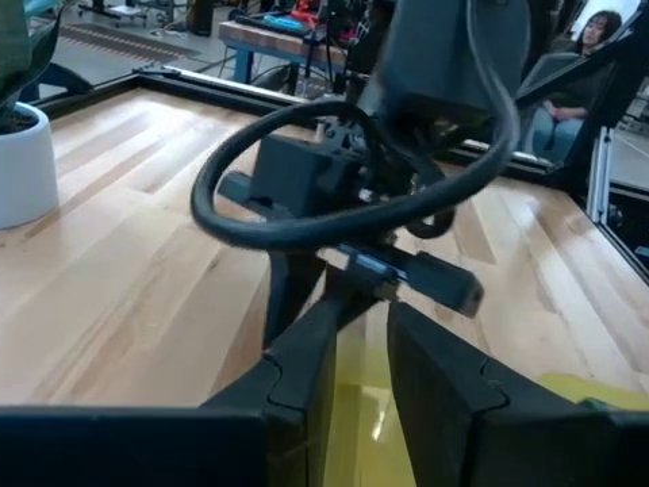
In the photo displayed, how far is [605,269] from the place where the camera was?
0.50 metres

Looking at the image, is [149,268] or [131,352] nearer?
[131,352]

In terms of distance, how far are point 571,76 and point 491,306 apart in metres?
0.44

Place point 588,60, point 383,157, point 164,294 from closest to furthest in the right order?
point 383,157
point 164,294
point 588,60

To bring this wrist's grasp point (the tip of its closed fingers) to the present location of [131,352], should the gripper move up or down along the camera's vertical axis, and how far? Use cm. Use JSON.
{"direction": "down", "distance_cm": 4.7}

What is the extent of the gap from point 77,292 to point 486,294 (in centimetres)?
33.8

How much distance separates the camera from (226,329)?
301mm

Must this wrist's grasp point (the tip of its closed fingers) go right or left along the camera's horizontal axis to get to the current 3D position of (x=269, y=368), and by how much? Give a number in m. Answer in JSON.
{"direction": "left", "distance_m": 0.020}

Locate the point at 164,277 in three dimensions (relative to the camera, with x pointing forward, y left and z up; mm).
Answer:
(334, 122, -26)

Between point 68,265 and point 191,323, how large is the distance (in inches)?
4.30

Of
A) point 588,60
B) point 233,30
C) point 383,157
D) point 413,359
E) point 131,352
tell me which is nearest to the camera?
point 413,359

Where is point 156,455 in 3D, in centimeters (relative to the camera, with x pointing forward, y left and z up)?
(3.5, 1.4, -1.7)

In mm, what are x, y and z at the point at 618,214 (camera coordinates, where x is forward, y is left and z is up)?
(714, -486, 48)

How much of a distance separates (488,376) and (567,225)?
2.001 feet

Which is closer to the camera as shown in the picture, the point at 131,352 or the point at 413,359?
the point at 413,359

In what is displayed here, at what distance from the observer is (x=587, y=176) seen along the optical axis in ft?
2.27

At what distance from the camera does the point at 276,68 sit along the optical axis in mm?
1929

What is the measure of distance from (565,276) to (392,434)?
31.3 centimetres

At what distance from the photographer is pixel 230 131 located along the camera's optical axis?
2.079ft

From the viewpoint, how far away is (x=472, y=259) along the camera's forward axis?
0.46 meters

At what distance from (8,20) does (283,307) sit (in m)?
0.26

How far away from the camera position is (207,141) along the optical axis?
58.4 centimetres

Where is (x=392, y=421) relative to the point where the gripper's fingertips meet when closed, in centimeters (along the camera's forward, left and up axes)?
(15.6, -3.0, -8.8)

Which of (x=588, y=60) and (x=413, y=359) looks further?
(x=588, y=60)

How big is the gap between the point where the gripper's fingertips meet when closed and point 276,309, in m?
0.14

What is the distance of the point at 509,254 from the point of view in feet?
1.58

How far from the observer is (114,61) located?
369.0 centimetres
